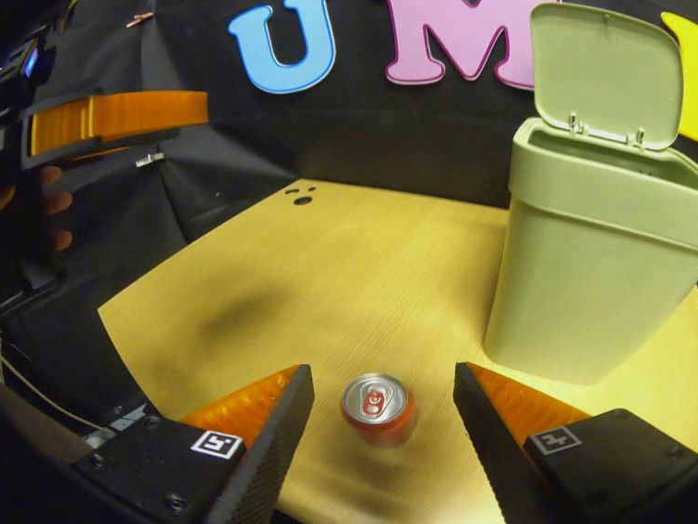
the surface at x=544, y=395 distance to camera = 9.4 cm.
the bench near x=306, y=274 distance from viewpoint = 52.1 cm.
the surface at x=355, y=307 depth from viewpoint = 43.4 cm.
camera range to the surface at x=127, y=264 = 84.9 cm.
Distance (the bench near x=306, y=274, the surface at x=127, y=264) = 79.2 cm.
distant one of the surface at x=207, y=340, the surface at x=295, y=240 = The surface at x=295, y=240.
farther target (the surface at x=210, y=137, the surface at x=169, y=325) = The surface at x=210, y=137.
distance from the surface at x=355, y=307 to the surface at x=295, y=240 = 25.8 cm.
